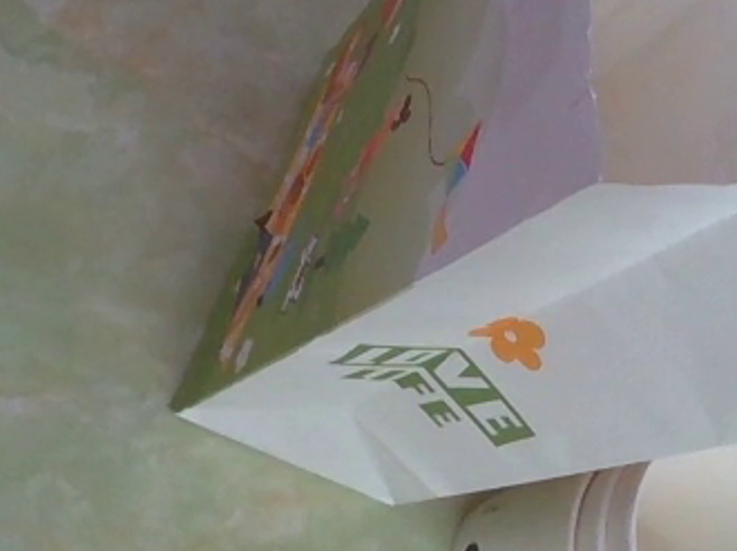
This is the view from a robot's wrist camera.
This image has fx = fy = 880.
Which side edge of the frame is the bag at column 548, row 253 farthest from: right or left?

left

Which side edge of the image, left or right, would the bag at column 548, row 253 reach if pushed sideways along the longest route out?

left

